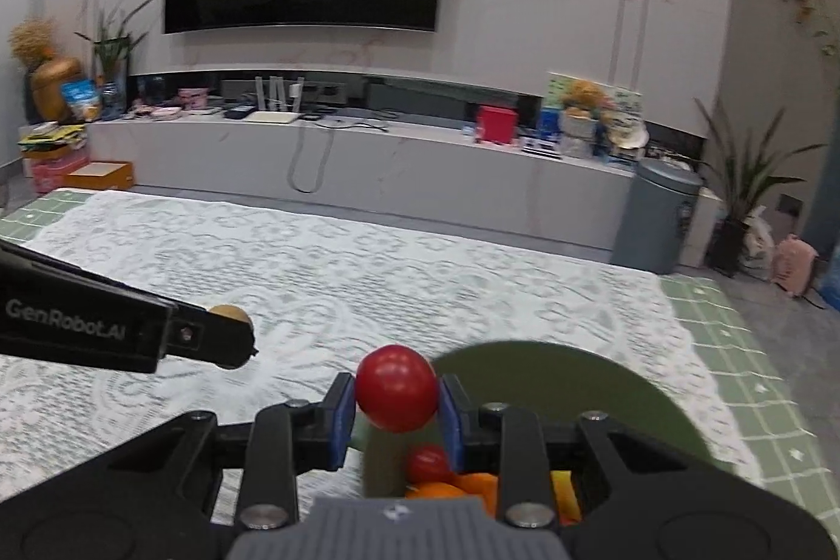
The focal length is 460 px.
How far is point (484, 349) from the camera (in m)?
0.273
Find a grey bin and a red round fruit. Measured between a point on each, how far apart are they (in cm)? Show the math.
Grey bin: pixel (663, 196), depth: about 123.8 cm
Red round fruit: pixel (396, 384), depth: about 13.4 cm
Difference in the image plane: about 87.8 cm
Depth difference = 123.8 - 13.4 = 110.4 cm
Total distance = sqrt(difference in the image plane^2 + depth difference^2) = sqrt(87.8^2 + 110.4^2) = 141.1 cm
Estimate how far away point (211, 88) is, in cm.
185.0
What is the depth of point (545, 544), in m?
0.049
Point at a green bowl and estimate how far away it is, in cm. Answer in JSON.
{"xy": [561, 382], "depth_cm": 27.7}
